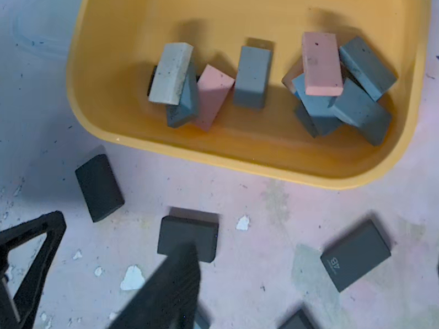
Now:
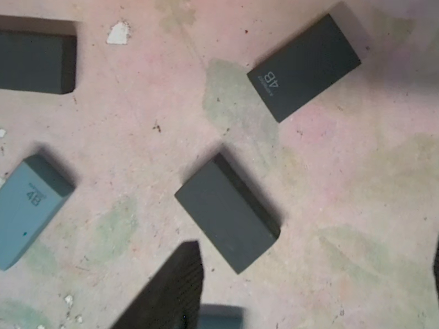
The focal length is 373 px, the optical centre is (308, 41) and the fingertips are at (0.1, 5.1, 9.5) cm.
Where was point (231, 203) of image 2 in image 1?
out of view
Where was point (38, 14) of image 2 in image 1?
[198, 208]
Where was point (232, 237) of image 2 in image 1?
out of view
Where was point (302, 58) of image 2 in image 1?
[355, 250]
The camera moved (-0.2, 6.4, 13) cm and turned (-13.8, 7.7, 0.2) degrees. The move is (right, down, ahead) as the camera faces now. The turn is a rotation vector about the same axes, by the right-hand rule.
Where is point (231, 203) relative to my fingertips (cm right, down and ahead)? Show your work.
Match in image 1: out of view, so can't triangulate
Depth ≈ 16.5 cm
Right of the camera ≈ -3.4 cm
Down from the camera ≈ 6.7 cm
Offset = (right, down, depth) − fingertips = (-3.4, 6.7, 16.5) − (0.1, 5.1, 9.5) = (-3.5, 1.6, 7.0) cm
Would closing now pinch that exact spot? no
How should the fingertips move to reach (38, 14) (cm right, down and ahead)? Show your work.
Match in image 1: (198, 208)
Lens distortion: small
Without the rotation = (198, 208) rotated by (13.8, -7.7, -0.2) degrees = (152, 115)
Parallax in x = 152 − 38 = 114 px
Pixels from centre = 152 − 308 = -156 px
Depth = (focal length × move right − pixels from centre × move ahead) / parallax = (373 × (-0.2) − (-156) × 13) / 114 = (-74.6 − (-2028)) / 114 = 1953.4 / 114 = 17.1 cm
Right of the camera = (x − centre x) × depth / focal length = (38 − 308) × 17.1 / 373 = -12.4 cm
Down from the camera = (y − centre y) × depth / focal length = (14 − 41) × 17.1 / 373 = -1.2 cm
Offset = (right, down, depth) − fingertips = (-12.4, -1.2, 17.1) − (0.1, 5.1, 9.5) = (-12.5, -6.3, 7.6) cm
Would closing now pinch that exact spot? no
